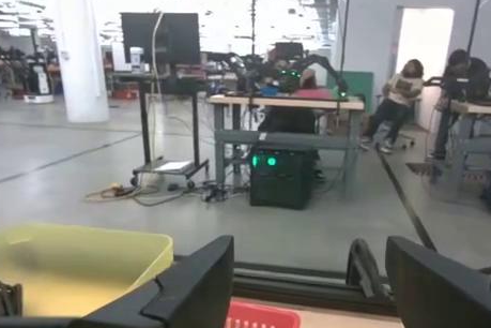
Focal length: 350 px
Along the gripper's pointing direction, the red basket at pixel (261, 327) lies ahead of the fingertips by 12cm.
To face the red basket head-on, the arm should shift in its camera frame down.
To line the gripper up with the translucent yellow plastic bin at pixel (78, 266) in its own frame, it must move 15cm down.
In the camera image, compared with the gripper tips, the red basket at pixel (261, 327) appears lower.
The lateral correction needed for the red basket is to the left.
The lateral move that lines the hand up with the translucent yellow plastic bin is 23cm to the left.
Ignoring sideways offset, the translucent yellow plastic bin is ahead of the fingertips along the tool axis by 22cm.
